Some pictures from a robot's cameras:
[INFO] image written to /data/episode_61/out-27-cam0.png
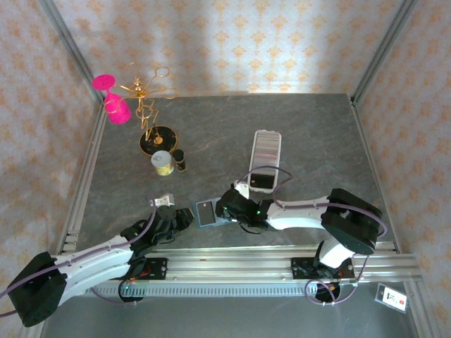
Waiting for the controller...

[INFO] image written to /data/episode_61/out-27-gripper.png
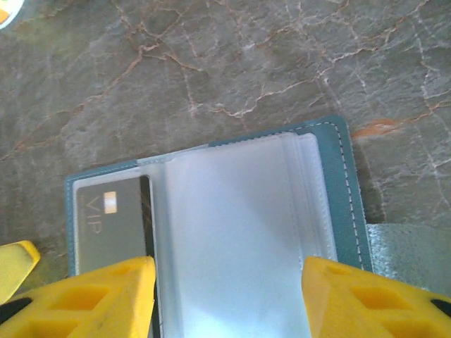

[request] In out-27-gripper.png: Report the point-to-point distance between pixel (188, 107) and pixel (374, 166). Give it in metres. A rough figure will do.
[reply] 0.09
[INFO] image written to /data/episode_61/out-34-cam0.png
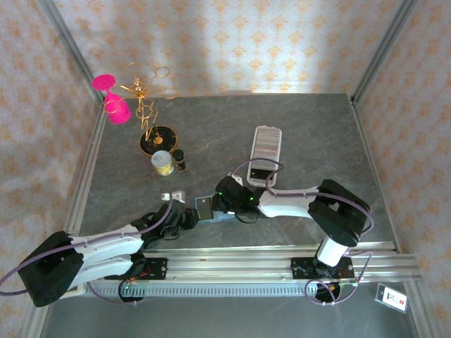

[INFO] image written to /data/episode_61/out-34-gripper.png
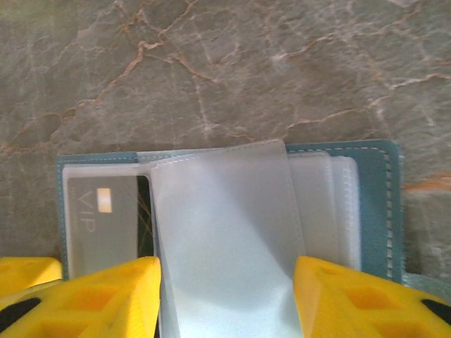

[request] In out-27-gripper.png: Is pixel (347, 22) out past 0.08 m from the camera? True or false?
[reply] true
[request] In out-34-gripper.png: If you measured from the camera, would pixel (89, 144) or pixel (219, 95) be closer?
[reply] pixel (219, 95)
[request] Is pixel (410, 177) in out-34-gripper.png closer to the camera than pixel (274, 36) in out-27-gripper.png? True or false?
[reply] true
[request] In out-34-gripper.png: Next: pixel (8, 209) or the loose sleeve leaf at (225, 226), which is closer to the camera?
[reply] loose sleeve leaf at (225, 226)
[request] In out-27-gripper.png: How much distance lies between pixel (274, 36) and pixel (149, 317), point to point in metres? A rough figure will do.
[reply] 0.12
